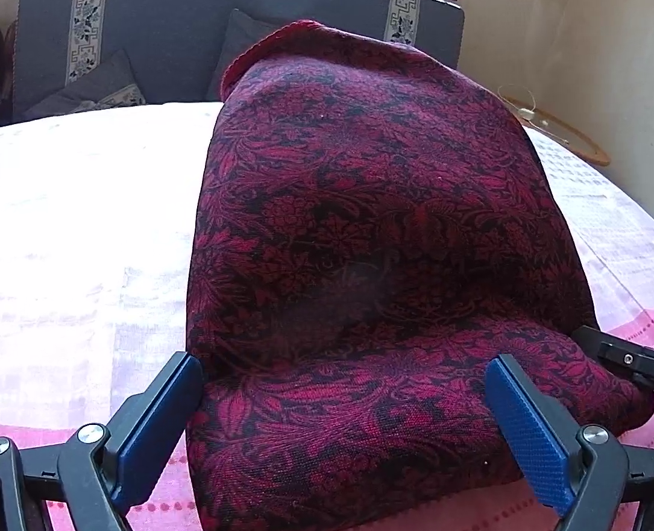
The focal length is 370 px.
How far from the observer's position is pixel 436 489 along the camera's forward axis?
10.2cm

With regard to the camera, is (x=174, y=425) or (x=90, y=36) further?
(x=90, y=36)

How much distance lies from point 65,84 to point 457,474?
1318mm

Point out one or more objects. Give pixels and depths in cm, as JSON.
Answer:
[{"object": "wooden side table", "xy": [569, 132], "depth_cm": 119.8}, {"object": "dark headboard", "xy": [243, 5], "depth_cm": 89.7}, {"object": "dark red floral-patterned cloth", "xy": [375, 264], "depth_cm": 14.1}]

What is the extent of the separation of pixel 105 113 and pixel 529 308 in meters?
0.45

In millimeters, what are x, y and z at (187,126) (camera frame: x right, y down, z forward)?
(-145, -142, 346)

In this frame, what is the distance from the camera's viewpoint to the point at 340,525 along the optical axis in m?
0.10

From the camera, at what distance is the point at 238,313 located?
0.409ft

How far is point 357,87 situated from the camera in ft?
0.59

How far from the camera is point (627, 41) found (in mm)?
996

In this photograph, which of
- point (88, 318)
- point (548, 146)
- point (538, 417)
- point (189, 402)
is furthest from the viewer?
point (548, 146)

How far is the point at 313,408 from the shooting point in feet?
0.35

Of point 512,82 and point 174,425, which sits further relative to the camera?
point 512,82

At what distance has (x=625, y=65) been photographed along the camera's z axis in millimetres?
1052

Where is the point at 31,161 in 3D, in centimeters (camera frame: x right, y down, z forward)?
(-28.4, -9.5, 26.0)

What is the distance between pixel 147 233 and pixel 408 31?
4.054ft

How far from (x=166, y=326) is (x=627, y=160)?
1758 mm

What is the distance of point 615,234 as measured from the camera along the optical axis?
0.37 m
